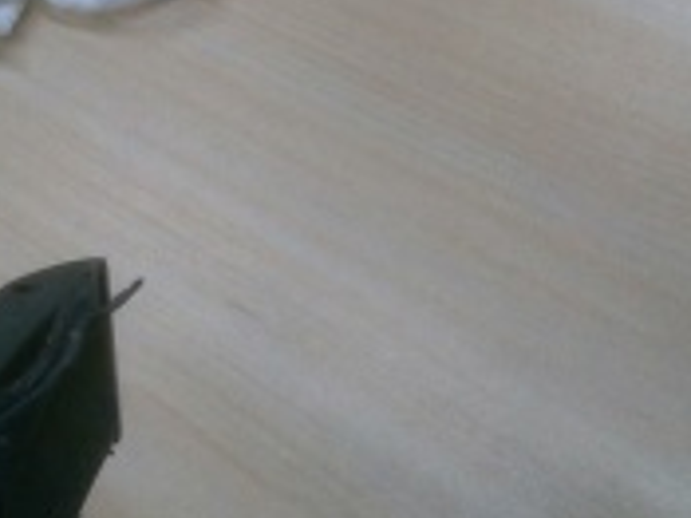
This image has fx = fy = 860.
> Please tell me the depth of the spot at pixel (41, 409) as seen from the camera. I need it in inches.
2.9 in.
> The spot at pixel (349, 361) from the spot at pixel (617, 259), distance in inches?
1.8 in.
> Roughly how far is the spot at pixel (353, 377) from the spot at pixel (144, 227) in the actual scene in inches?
1.9 in.
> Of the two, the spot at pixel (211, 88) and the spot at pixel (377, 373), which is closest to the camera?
The spot at pixel (377, 373).
